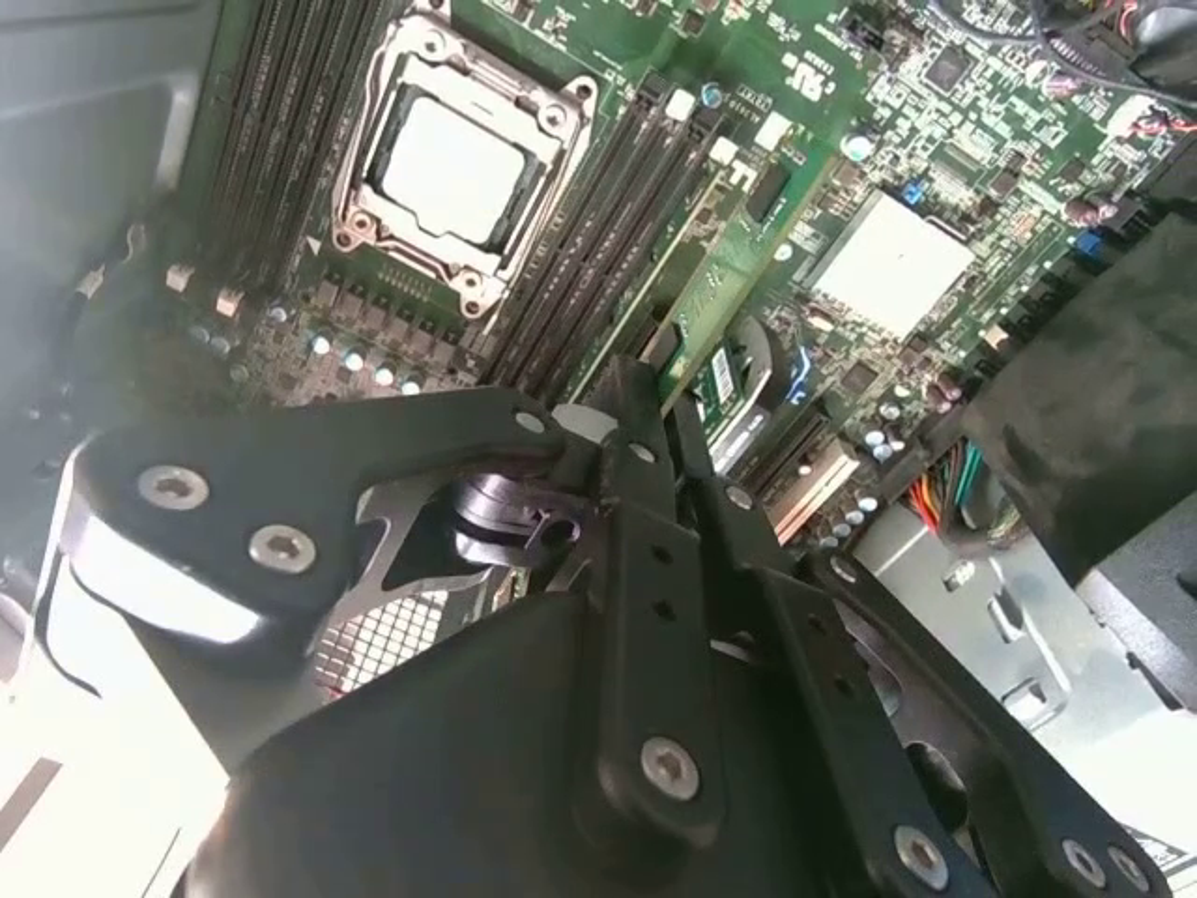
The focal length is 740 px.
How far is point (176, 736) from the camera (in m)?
0.068
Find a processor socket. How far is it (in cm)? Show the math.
Position in the image: (462, 158)
Edges: (397, 259), (501, 62)
Size in the image = sqrt((501 - 397)^2 + (259 - 62)^2) = 223 px
Physical size: about 8.3 cm
Depth = focal length * physical size / size in the image = 740 * 8.3 / 223 = 27.5 cm
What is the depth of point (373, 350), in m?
0.321
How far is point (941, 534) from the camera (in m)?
0.291
